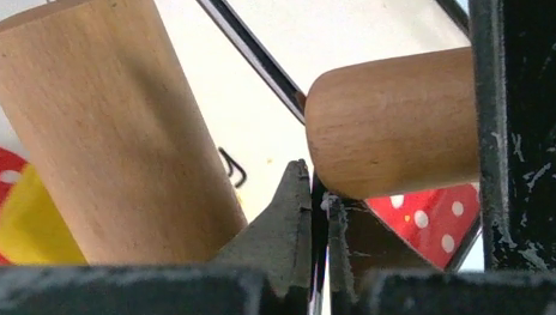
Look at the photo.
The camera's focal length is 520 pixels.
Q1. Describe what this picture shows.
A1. A close view past dark gripper parts shows smooth brown wooden pieces and a thin metal rod over a pale surface, with bits of red spotted material and something yellow nearby.

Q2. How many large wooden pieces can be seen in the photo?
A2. There are two large wooden pieces.

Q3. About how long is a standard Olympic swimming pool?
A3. 50 metres

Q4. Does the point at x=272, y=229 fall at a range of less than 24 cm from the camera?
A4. Yes

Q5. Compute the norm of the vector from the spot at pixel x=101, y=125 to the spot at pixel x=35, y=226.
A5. 8.2 cm

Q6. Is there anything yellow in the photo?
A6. Yes, at the left side.

